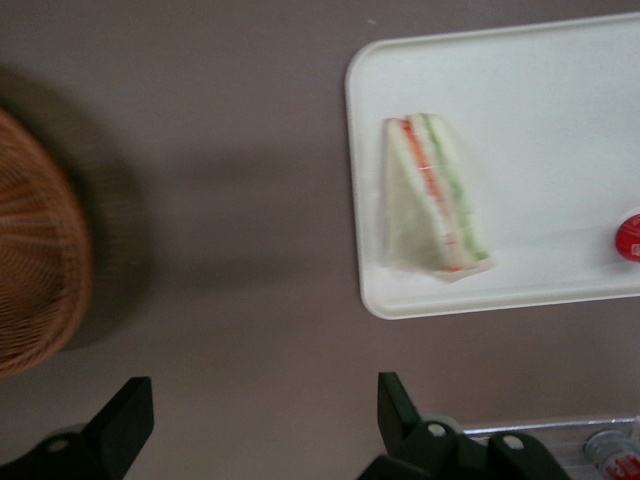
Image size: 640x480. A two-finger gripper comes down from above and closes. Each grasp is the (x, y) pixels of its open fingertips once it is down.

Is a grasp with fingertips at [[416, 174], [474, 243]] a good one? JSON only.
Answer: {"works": false, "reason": "slips"}

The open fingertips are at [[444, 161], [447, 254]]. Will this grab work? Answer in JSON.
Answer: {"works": false, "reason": "finger_hits_object"}

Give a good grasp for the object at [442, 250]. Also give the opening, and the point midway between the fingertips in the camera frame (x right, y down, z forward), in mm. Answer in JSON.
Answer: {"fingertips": [[408, 276], [500, 234]], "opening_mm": 85, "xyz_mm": [114, 9, 336]}

